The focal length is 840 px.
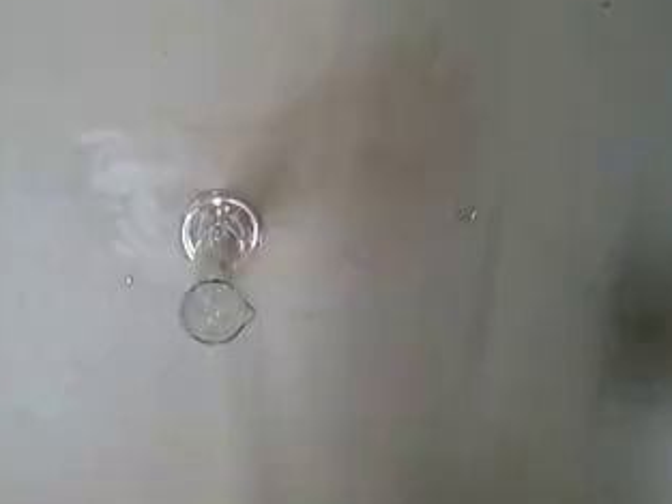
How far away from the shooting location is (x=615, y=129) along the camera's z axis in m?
0.623

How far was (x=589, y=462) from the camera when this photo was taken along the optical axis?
667 mm

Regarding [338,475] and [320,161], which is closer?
[320,161]

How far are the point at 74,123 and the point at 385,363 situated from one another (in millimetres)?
286

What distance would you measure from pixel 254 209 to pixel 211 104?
0.260 ft

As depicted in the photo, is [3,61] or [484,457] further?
[484,457]

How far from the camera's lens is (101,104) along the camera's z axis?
22.54 inches

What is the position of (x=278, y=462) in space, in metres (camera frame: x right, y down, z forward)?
(-0.045, 0.163, 0.635)

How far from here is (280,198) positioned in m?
0.600

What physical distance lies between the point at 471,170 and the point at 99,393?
317 mm

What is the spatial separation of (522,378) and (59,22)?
42.3 cm

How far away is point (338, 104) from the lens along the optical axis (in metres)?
0.594

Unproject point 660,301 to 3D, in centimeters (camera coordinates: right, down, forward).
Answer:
(23.7, 3.8, 65.1)

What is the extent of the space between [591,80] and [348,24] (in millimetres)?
173

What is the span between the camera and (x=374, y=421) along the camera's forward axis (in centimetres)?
63.9

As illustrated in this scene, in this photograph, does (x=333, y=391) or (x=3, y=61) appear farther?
(x=333, y=391)

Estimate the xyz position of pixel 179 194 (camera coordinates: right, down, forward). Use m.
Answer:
(-0.113, -0.041, 0.590)

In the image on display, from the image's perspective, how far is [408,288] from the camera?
62.4cm

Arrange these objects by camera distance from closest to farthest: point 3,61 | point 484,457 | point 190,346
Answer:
point 3,61 < point 190,346 < point 484,457

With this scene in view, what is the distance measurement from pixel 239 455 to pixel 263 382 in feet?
0.204

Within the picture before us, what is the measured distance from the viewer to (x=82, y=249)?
58.8 cm

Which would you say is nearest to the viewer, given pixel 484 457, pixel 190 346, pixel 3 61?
pixel 3 61

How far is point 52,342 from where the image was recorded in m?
0.596
